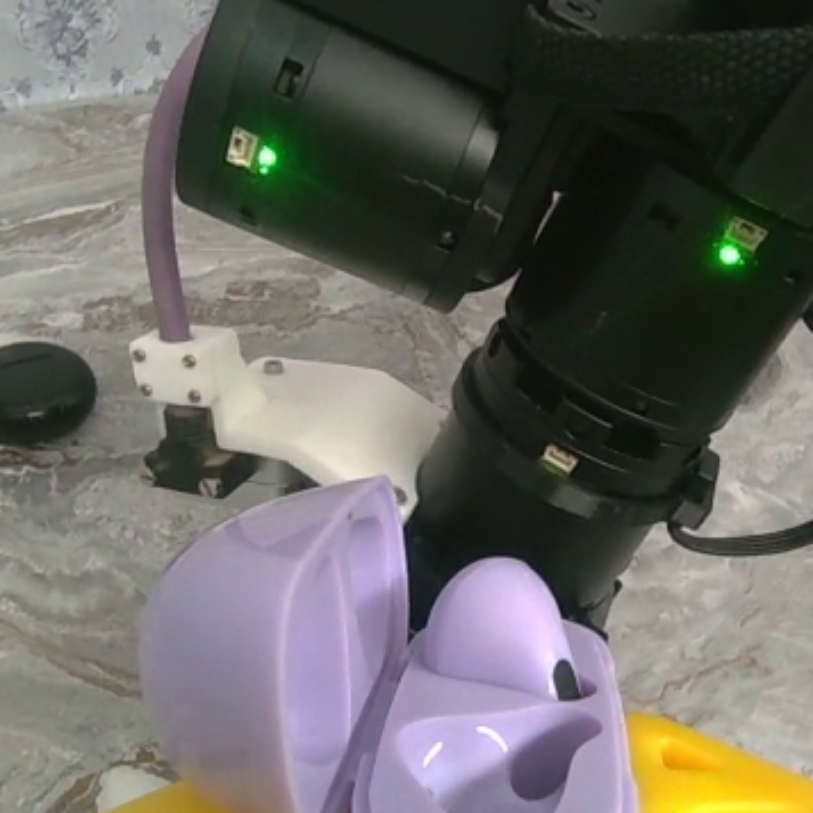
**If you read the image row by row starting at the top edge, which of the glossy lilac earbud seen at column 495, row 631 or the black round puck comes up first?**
The black round puck

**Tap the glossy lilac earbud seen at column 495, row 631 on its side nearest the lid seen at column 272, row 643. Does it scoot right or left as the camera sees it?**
Right

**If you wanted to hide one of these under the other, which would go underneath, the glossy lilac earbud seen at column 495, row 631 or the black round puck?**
The glossy lilac earbud

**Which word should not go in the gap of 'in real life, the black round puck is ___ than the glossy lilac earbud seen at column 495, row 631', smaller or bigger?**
Smaller

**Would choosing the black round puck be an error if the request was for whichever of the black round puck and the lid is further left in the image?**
No

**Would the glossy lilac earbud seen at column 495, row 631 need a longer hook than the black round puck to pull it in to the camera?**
No

